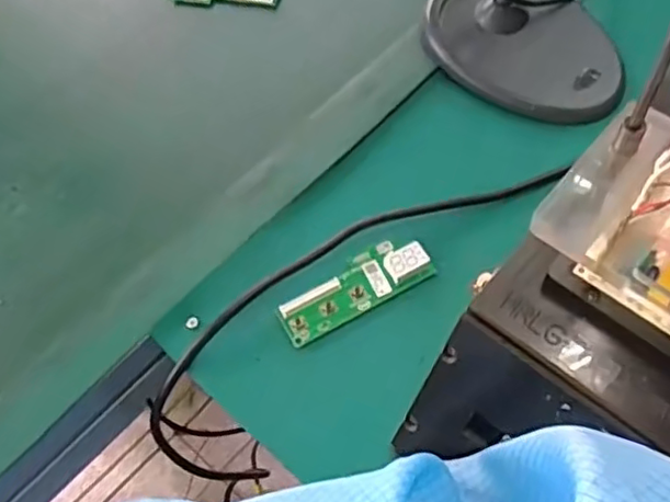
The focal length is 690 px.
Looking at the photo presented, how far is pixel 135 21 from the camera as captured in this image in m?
0.587

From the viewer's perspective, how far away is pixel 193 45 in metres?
0.563

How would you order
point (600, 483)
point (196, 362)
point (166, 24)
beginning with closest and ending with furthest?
point (600, 483)
point (196, 362)
point (166, 24)

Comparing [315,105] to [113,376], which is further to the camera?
[315,105]

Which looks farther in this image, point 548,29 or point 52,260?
point 548,29

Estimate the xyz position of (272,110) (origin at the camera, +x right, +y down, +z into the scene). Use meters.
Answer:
(-0.045, -0.105, 0.509)

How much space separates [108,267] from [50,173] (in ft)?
0.303

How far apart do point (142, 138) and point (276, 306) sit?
0.579ft

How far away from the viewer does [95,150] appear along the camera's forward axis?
1.651 ft

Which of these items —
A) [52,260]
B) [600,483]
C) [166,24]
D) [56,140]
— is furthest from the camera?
[166,24]

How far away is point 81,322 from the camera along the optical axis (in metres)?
0.437

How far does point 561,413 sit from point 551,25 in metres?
0.335

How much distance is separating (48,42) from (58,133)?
105mm

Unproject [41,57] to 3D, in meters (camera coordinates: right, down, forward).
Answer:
(-0.236, -0.156, 0.563)

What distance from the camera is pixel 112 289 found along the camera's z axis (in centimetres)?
45.0

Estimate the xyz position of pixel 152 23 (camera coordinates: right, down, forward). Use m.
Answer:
(-0.152, -0.192, 0.583)

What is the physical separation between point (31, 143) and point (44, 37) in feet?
0.381

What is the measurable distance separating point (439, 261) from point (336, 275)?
0.219 feet

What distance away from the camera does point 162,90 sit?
0.532 m

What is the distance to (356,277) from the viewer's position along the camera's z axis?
1.429 ft

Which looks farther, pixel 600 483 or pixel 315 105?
pixel 315 105

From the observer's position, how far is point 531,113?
528mm

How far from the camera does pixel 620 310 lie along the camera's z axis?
1.042 ft
